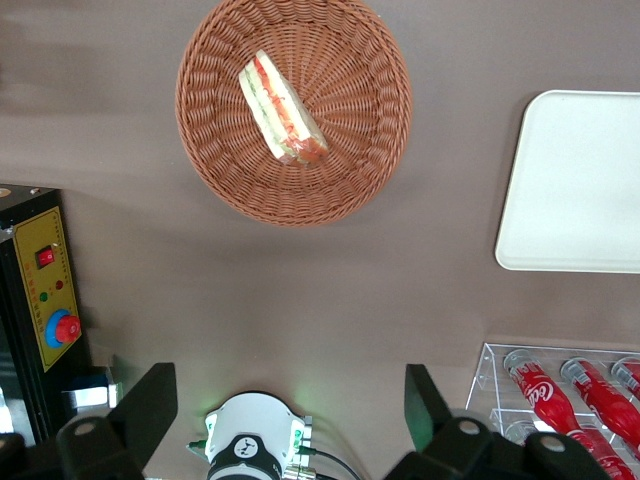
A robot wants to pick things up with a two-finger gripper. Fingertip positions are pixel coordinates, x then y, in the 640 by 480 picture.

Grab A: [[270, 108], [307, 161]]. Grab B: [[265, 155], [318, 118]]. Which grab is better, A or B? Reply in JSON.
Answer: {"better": "B", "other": "slips"}

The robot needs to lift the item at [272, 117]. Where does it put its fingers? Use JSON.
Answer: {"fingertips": [[256, 141], [305, 99]]}

